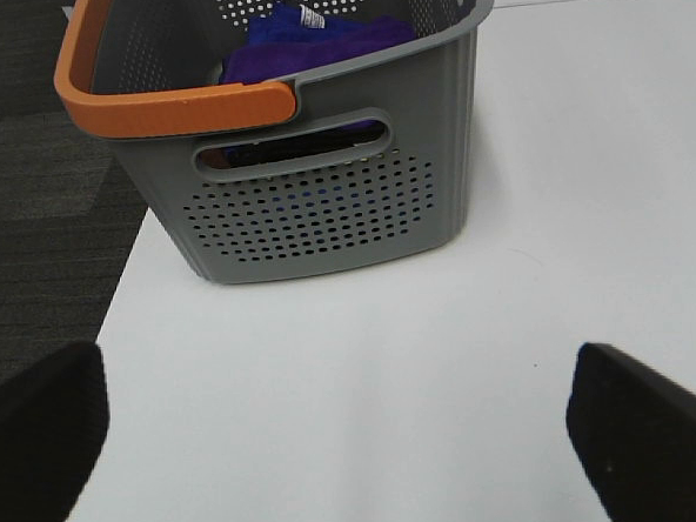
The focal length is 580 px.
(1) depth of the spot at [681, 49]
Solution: 570 millimeters
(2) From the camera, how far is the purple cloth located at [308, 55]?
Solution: 534 millimeters
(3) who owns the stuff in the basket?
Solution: Can't tell from the photo.
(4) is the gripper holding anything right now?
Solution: No, nothing between the fingers.
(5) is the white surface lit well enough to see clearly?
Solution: Yes, it's bright and clear.
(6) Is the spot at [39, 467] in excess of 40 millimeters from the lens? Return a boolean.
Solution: true
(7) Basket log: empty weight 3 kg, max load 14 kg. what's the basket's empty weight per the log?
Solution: The log gives the basket's empty weight as 3 kg.
